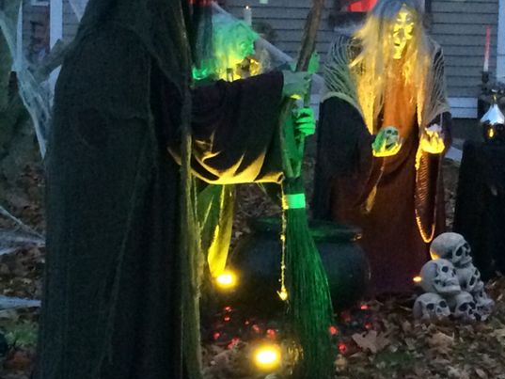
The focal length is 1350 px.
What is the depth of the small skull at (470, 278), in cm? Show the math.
Edge pixels: (464, 266), (476, 296)
Real span ≈ 18.9 cm
Apparent span = √((476 - 464)² + (296 - 266)²) = 32 px
Distance from the camera = focal length × real span / apparent span = 1350 × 18.9 / 32 = 797.3 cm
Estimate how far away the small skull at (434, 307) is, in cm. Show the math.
Edge pixels: (412, 309), (450, 309)
Real span ≈ 21.5 cm
Apparent span = 450 - 412 = 38 px
Distance from the camera = focal length × real span / apparent span = 1350 × 21.5 / 38 = 763.8 cm
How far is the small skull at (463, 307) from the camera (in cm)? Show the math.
Edge pixels: (463, 290), (463, 320)
Real span ≈ 17.5 cm
Apparent span = 320 - 290 = 30 px
Distance from the camera = focal length × real span / apparent span = 1350 × 17.5 / 30 = 787.5 cm
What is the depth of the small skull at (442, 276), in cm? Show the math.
Edge pixels: (420, 283), (459, 283)
Real span ≈ 22.9 cm
Apparent span = 459 - 420 = 39 px
Distance from the camera = focal length × real span / apparent span = 1350 × 22.9 / 39 = 792.7 cm
